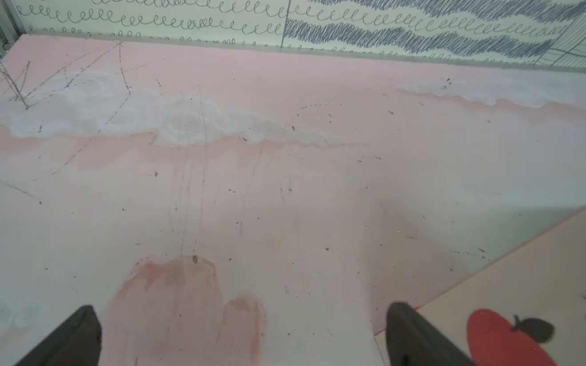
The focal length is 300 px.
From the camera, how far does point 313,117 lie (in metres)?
0.35

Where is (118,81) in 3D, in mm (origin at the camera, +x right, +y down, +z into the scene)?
(-206, -112, 316)

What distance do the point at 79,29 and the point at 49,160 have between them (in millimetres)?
242

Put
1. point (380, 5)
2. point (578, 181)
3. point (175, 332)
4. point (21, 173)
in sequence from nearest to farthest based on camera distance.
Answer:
point (175, 332) < point (21, 173) < point (578, 181) < point (380, 5)

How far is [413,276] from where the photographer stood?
0.27m

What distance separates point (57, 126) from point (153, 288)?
19.3 cm

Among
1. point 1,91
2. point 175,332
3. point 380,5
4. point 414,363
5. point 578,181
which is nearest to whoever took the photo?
point 414,363

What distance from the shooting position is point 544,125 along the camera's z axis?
42.1cm

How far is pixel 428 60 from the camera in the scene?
49.2cm

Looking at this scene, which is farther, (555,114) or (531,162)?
(555,114)

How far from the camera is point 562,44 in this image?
0.52 metres

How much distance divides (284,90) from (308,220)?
0.17 metres

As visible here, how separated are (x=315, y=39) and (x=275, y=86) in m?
0.13

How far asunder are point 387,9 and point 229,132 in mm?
289

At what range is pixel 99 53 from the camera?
334mm

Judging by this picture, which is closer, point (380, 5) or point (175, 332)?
point (175, 332)

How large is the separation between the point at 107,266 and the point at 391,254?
227 mm

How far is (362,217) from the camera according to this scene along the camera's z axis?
0.29m

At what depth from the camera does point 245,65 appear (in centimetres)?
37.7

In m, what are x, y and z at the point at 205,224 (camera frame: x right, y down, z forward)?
(-0.076, 0.032, 0.248)

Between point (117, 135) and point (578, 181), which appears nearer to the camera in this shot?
point (117, 135)

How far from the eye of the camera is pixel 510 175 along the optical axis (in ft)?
1.17

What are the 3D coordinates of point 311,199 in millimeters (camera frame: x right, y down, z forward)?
(14, 13, 286)
